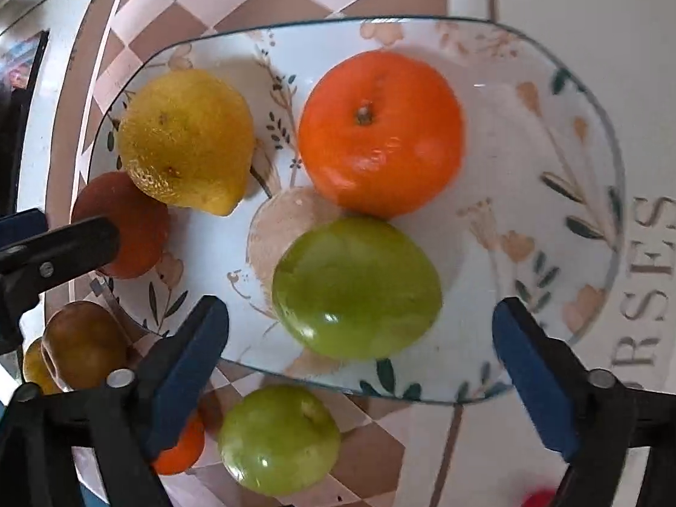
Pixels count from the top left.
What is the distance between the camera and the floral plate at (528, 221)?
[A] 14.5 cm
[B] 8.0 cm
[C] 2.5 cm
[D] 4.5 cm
A
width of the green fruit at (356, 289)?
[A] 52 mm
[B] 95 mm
A
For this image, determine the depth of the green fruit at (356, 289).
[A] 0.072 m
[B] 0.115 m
B
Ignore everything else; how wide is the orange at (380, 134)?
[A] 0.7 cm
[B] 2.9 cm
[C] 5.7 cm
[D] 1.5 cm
C
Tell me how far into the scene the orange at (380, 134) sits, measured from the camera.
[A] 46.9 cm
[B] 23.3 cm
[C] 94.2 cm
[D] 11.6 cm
D
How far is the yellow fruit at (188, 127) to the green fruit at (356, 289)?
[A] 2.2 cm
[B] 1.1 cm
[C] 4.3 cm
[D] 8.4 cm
D
